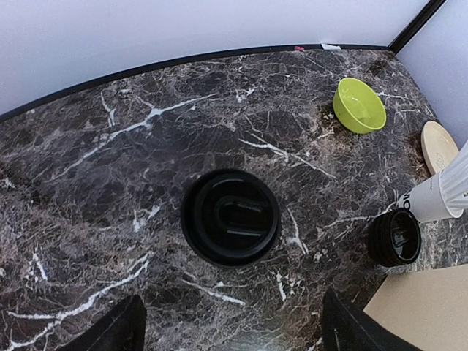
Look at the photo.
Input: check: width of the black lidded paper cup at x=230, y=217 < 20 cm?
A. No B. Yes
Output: B.
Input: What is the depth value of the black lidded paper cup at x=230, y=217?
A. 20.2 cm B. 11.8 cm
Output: A.
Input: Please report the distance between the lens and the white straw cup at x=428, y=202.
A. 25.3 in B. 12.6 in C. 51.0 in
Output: B.
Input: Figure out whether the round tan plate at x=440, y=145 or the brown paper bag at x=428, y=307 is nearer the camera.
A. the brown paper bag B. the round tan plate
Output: A.
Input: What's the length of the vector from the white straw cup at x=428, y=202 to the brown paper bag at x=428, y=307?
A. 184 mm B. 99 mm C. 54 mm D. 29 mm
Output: A.
